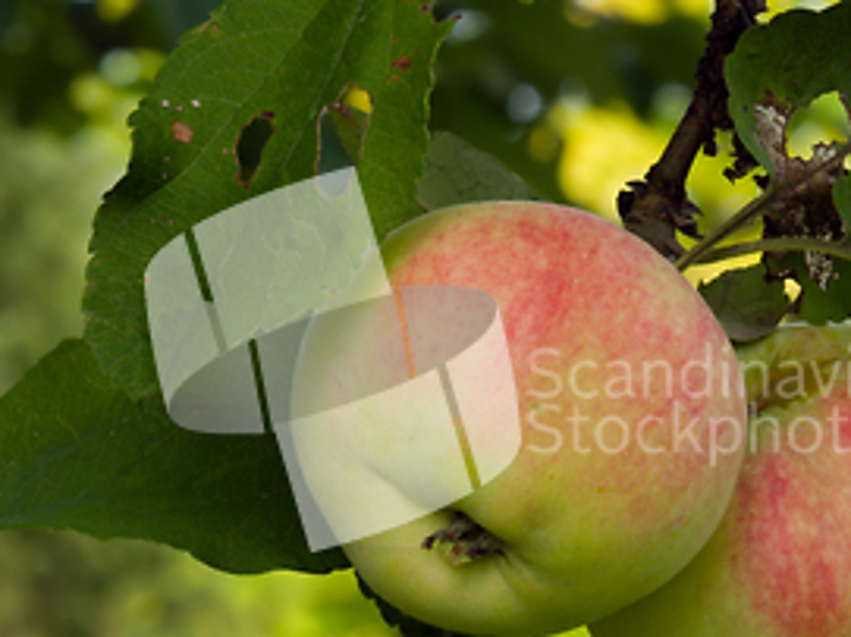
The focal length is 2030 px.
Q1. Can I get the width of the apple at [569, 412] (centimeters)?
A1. 6.8 cm

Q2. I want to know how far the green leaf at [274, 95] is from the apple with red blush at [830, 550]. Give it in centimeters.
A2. 11.7 cm

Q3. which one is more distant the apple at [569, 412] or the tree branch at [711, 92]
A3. The tree branch

